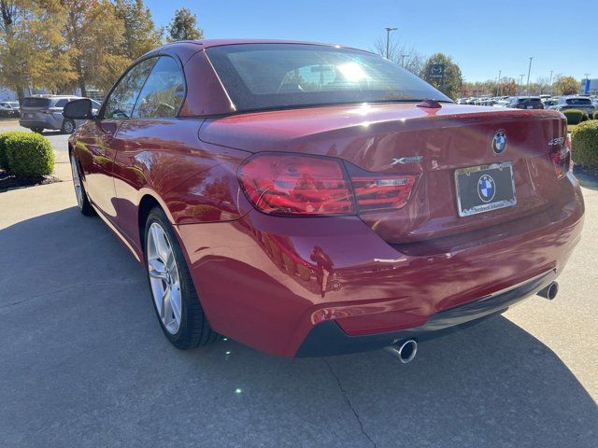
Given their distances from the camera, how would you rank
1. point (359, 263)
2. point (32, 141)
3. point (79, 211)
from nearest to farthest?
point (359, 263) < point (79, 211) < point (32, 141)

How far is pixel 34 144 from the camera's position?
7.68m

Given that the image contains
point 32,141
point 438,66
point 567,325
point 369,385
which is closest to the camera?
point 369,385

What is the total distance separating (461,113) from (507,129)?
0.24 metres

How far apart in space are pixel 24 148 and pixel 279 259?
293 inches

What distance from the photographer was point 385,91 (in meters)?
2.62

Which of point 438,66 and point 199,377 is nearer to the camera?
point 199,377

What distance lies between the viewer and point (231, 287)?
1.95 metres

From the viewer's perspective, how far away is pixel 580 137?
8227 mm

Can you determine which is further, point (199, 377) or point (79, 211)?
point (79, 211)

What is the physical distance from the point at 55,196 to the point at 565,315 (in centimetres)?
657

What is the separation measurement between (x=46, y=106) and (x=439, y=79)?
16837mm

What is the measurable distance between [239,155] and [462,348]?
165 cm

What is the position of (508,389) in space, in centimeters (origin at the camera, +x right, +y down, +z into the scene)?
(99, 79, 226)

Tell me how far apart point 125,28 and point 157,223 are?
147 ft

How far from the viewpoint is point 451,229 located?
6.16 feet

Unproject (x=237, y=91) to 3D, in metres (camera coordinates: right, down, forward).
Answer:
(-0.30, -0.65, 2.33)

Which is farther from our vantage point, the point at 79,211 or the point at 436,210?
the point at 79,211

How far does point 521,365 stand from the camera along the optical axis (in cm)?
244

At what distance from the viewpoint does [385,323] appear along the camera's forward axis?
1768mm

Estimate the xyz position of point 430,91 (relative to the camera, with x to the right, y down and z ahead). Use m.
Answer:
(0.82, -0.83, 2.98)

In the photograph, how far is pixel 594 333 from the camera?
274 cm

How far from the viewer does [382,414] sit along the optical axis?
82.9 inches
